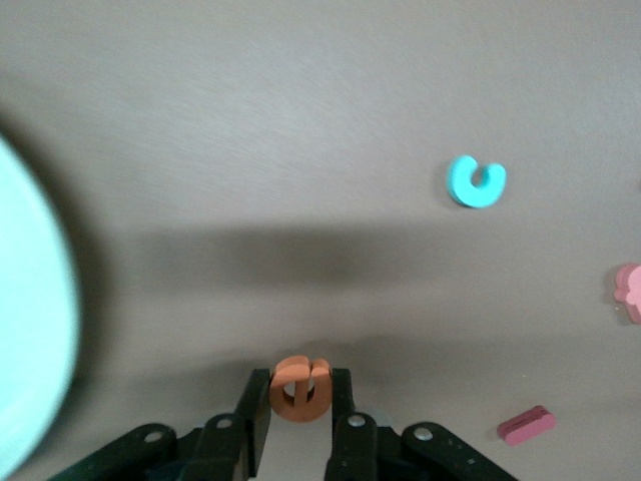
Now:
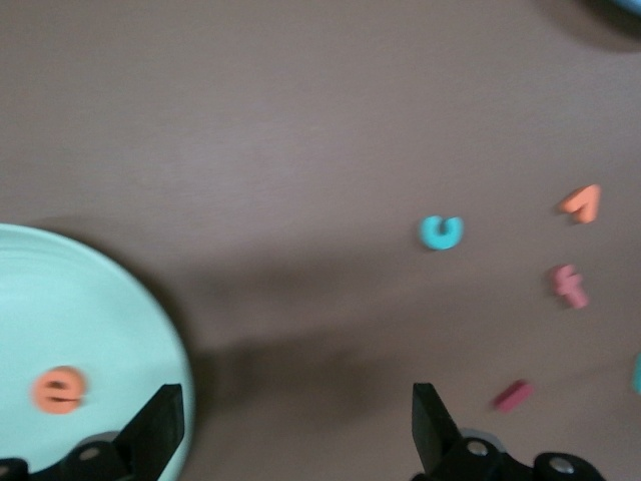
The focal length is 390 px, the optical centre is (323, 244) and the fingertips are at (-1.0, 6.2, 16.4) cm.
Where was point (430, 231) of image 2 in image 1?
[460, 179]
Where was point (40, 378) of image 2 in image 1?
out of view
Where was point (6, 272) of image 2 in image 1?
out of view
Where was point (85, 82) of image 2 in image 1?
out of view
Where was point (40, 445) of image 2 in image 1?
out of view
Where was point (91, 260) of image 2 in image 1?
out of view
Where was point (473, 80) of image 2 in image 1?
out of view
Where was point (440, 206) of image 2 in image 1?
[480, 147]
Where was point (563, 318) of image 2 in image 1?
[620, 336]
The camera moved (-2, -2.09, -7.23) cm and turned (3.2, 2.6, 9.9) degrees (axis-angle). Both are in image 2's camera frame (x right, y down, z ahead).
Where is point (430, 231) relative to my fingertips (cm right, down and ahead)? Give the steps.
Same point in image 1: (460, 179)
Lens distortion: small
Without the rotation = (460, 179) rotated by (-3.2, -2.6, -9.9) degrees = (428, 181)
Shift in y = 181 - 231 = -50 px
Pixels from centre = 181 - 244 = -63 px
Depth = (focal length · move down - pixels from centre · move ahead) / shift = (390 · (-2.09) - (-63) · (-7.23)) / (-50) = (-815.1 - 455.49) / (-50) = -1270.59 / (-50) = 25.4 cm
Right of the camera = (x - centre x) · depth / focal length = (430 - 323) · 25.4 / 390 = 7.0 cm
Down from the camera = (y - centre y) · depth / focal length = (231 - 244) · 25.4 / 390 = -0.8 cm
From the fingertips = (right, down, depth) - fingertips = (7.0, -0.8, 25.4) - (-1.0, 6.2, 16.4) = (8.0, -7.0, 9.0) cm
Is that point where the fingertips would close? no
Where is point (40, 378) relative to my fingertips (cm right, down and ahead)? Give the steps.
Same point in image 1: out of view, so can't triangulate
Depth by eye ≈ 21.7 cm
Right of the camera ≈ -16.0 cm
Down from the camera ≈ 7.5 cm
From the fingertips = (right, down, depth) - fingertips = (-16.0, 7.5, 21.7) - (-1.0, 6.2, 16.4) = (-15.0, 1.3, 5.3) cm
Is that point where the fingertips would close? no
